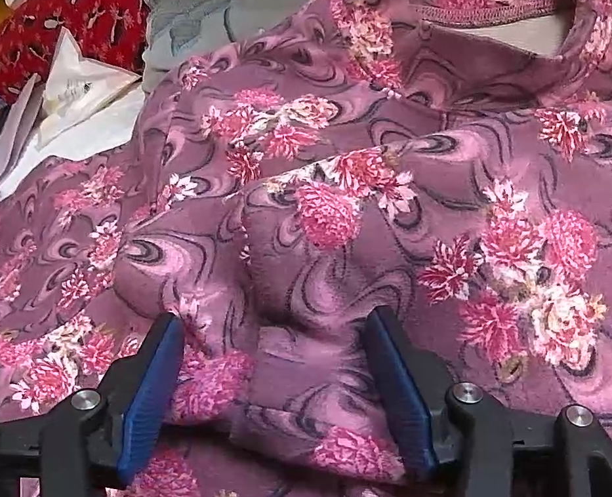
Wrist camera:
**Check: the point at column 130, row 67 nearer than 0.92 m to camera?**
Yes.

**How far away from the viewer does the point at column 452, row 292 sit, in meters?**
Approximately 0.101 m.

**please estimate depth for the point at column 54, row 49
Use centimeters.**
Approximately 45.1 cm.

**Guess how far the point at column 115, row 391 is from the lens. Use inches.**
Approximately 3.1 in.

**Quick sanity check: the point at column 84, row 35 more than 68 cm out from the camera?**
No.

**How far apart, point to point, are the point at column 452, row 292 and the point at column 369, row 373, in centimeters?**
Approximately 3.0 cm.

